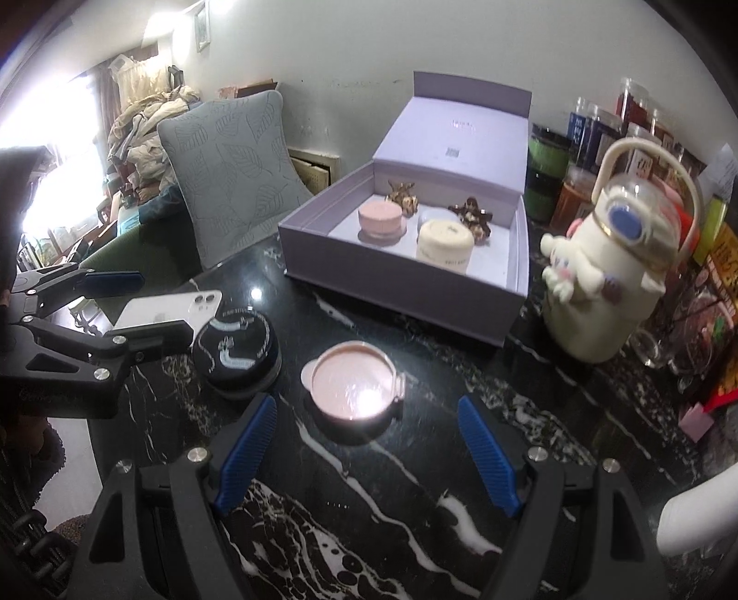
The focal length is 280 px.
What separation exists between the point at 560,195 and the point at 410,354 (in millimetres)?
340

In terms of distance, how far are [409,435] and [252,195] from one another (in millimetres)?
842

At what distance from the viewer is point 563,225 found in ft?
1.053

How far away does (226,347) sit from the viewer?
0.186m

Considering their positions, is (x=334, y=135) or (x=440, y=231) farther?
(x=334, y=135)

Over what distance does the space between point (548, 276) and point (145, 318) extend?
0.389 metres

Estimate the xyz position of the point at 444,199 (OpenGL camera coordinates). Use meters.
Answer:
(0.112, 0.173, -0.370)

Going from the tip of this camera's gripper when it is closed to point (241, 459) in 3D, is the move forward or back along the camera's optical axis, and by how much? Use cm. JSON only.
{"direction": "back", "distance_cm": 5.1}

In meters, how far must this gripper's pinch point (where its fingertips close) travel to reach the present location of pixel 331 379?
0.062

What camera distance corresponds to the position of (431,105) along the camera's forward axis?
0.399 metres

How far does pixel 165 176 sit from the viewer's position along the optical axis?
136.2 centimetres

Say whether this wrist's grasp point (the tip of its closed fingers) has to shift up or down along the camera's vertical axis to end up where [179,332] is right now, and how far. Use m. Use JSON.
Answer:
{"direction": "up", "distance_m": 0.030}

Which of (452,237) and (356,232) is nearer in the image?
(452,237)

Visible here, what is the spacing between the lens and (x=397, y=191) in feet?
1.147

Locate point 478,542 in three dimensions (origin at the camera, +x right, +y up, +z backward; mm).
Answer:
(69, -138, -125)

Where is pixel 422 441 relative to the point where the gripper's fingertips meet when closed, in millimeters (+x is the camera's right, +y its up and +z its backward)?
(36, -45, -46)

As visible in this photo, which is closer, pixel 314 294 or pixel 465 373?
pixel 465 373

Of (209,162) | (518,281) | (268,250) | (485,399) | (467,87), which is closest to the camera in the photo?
(485,399)

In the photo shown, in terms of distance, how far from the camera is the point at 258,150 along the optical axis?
747mm

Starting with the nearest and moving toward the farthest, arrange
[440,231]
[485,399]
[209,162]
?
[485,399]
[440,231]
[209,162]

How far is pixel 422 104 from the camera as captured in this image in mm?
404

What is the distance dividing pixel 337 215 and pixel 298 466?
0.285 meters

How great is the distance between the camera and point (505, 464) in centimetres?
6.9

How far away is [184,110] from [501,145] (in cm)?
226.5

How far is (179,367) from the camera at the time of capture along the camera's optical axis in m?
0.209

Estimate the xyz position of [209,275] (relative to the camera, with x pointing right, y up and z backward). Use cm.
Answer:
(-18.3, 5.1, -29.1)

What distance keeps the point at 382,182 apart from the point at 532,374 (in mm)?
336
